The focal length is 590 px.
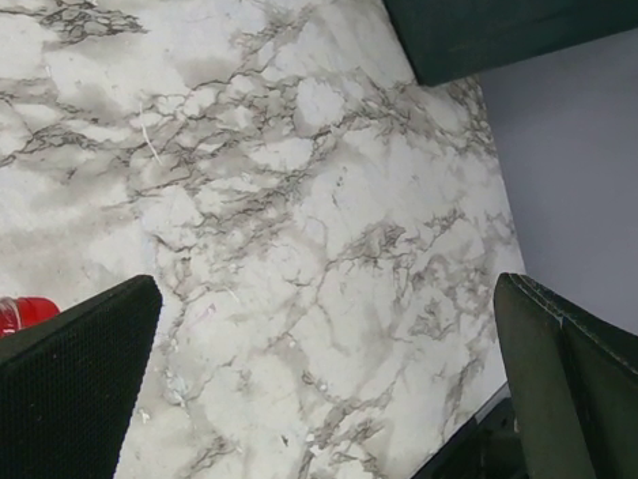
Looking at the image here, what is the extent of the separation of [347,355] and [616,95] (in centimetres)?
52.9

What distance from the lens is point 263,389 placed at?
0.401 meters

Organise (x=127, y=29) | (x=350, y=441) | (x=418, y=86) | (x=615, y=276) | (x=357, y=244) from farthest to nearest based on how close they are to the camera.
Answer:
1. (x=615, y=276)
2. (x=418, y=86)
3. (x=357, y=244)
4. (x=350, y=441)
5. (x=127, y=29)

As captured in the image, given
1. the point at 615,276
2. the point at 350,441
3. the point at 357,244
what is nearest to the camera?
the point at 350,441

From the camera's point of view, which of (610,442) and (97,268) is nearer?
(610,442)

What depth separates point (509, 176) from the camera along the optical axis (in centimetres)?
84.3

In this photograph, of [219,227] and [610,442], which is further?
[219,227]

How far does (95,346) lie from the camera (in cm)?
11.5

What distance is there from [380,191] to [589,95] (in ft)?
1.285

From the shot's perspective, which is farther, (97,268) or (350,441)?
(350,441)

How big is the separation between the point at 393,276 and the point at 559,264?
1.283ft

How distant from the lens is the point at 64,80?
12.93 inches

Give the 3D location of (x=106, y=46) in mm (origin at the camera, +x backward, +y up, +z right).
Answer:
(-352, 115, -126)

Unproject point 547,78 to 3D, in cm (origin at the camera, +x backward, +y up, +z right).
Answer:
(-78.6, 22.2, 31.6)

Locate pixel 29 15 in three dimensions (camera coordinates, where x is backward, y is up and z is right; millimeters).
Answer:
(-319, 120, -155)

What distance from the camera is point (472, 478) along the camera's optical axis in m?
0.575

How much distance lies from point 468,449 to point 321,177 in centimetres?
31.6

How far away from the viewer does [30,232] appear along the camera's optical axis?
0.989ft

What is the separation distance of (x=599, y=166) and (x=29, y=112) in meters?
0.699

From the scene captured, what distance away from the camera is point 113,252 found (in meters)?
0.335

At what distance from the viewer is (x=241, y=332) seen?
1.299ft

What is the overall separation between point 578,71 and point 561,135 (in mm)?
88

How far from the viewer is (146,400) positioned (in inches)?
13.16
